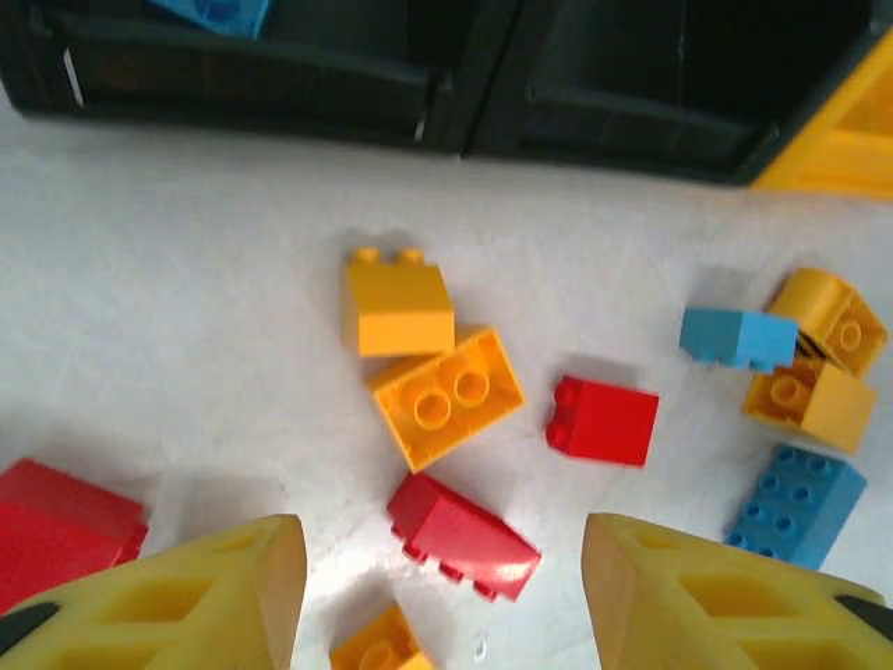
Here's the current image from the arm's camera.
Prompt: is the robot's hand on the left or right of the small blue brick located at (804, 496) in this shot?
Response: left

Prompt: Need to move the gripper away from the yellow lego located at (398, 313) — which way sideways should it go?
Response: right

Prompt: The yellow lego located at (398, 313) is the target. Does the small blue brick located at (804, 496) need to go farther from the camera or closer to it to reach it? Answer with one word.
Response: closer

Prompt: Which direction on screen, down or up, brings the yellow lego located at (398, 313) to the small blue brick located at (804, 496)?
Response: down

